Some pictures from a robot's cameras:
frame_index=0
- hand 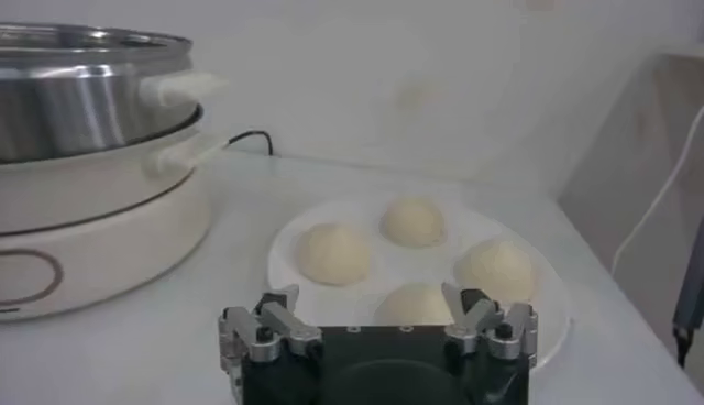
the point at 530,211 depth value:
589 mm
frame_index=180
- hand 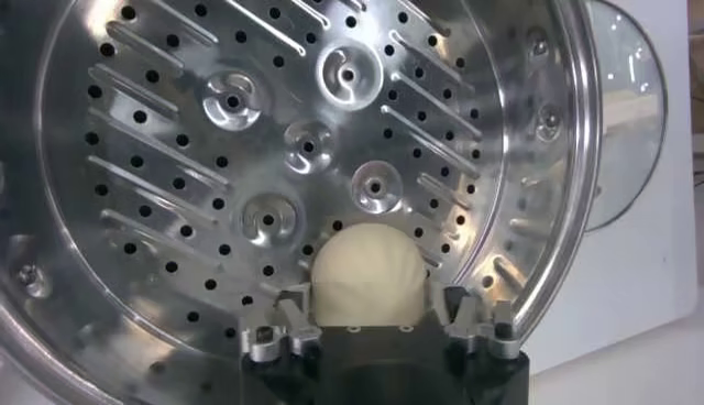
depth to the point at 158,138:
204 mm
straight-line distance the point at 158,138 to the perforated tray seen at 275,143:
65 mm
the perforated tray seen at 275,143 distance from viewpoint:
218 mm
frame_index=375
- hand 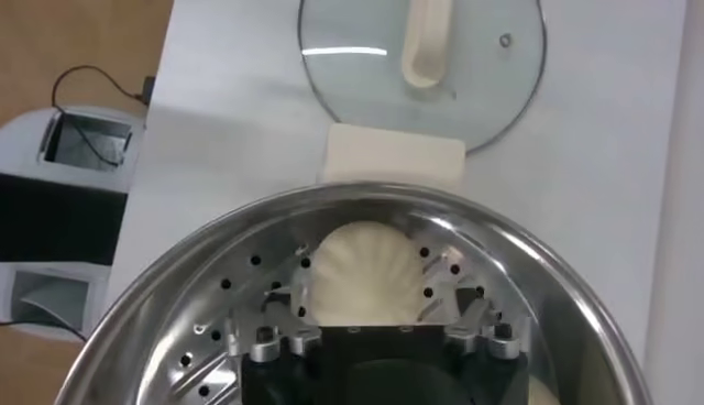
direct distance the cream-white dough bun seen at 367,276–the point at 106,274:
870 mm
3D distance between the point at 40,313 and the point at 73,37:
831 mm
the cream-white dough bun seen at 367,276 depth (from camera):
227 mm
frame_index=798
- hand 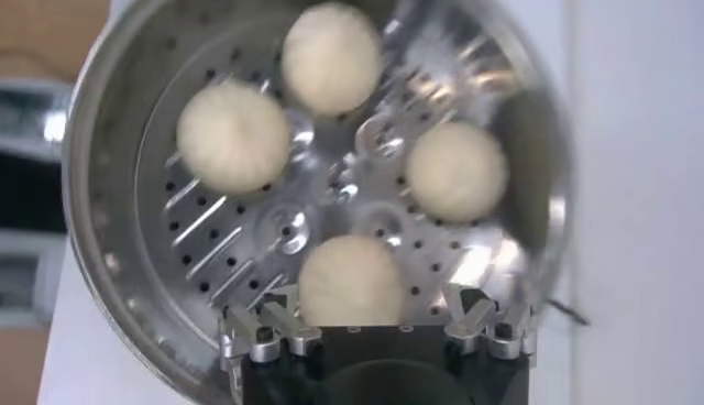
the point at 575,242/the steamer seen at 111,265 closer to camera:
the steamer seen at 111,265
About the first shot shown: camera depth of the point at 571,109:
560 mm
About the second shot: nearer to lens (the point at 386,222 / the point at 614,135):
the point at 386,222
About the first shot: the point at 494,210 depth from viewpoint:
573 mm
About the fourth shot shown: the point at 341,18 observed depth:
230 mm
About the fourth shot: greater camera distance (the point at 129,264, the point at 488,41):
the point at 488,41
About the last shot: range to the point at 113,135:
217 mm
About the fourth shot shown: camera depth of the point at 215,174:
227 mm
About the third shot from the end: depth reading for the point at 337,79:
226 mm
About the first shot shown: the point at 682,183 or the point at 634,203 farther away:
the point at 634,203
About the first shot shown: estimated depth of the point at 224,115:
649 mm
